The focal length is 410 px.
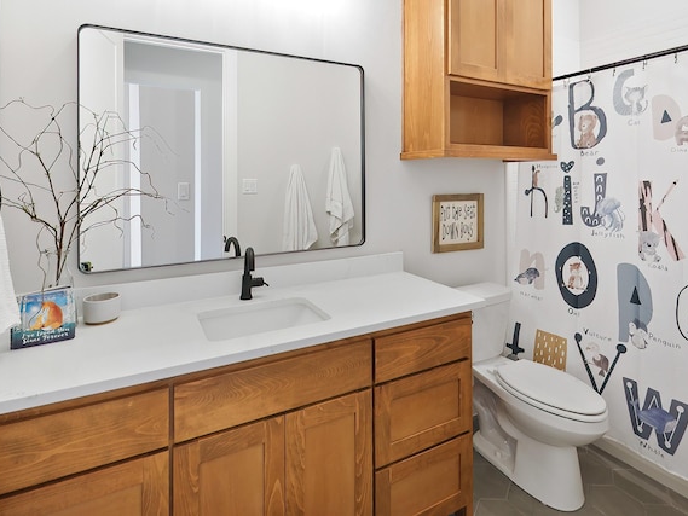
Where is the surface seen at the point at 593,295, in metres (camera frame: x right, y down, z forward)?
(1.21, 0.18, 2.04)

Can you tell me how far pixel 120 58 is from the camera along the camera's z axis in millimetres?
1366

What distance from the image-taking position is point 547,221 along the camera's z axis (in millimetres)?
2182

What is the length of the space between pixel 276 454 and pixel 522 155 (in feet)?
5.30

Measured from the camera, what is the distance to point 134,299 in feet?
4.64

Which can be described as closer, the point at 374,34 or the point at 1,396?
the point at 1,396

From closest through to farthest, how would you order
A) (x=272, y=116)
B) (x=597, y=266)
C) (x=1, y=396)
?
1. (x=1, y=396)
2. (x=272, y=116)
3. (x=597, y=266)

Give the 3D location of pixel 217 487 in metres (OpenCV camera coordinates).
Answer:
(-0.33, 0.59, 1.06)

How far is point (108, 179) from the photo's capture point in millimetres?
1377

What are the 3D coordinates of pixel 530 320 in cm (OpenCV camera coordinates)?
(103, 35, 231)

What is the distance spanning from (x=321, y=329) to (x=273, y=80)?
1025mm

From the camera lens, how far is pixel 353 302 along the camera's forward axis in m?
1.49

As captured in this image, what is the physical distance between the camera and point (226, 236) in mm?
1588

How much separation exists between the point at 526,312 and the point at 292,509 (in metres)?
1.69

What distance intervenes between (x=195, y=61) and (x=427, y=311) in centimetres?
121

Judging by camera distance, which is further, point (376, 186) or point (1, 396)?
point (376, 186)

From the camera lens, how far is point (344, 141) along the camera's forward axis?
5.92 ft

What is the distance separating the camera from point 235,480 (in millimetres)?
1084

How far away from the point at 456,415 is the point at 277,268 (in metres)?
0.88

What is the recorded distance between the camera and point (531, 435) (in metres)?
1.81

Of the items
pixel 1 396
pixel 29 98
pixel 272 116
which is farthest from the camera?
pixel 272 116

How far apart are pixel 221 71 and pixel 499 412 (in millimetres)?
1949

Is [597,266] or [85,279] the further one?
[597,266]
